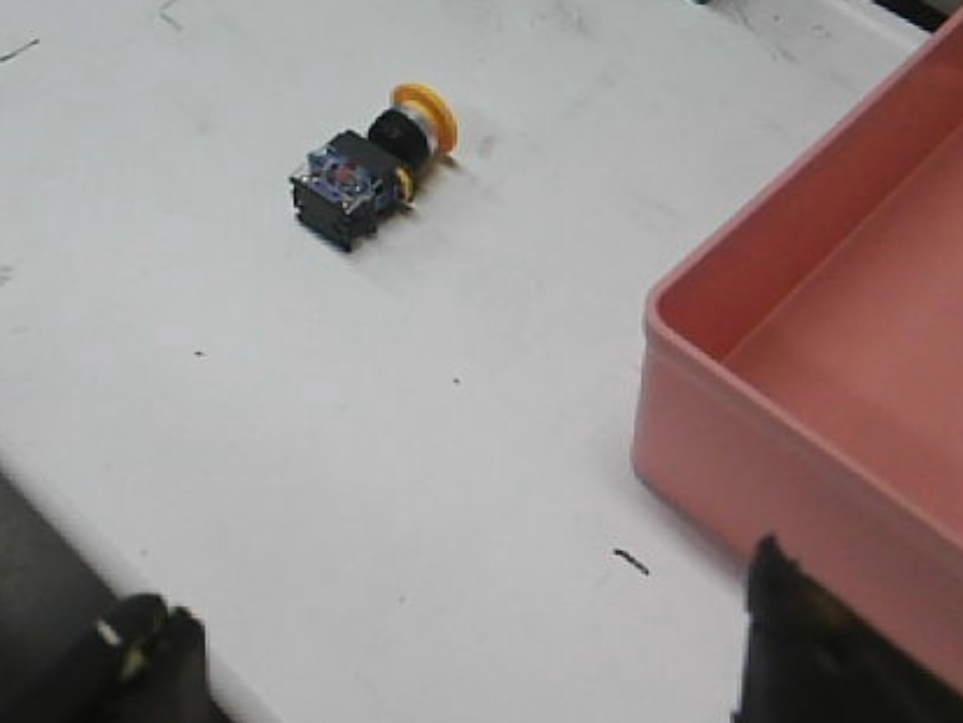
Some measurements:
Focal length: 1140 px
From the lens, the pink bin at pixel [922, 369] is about 475mm away.
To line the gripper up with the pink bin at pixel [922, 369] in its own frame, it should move 191mm to the right and 101mm down.
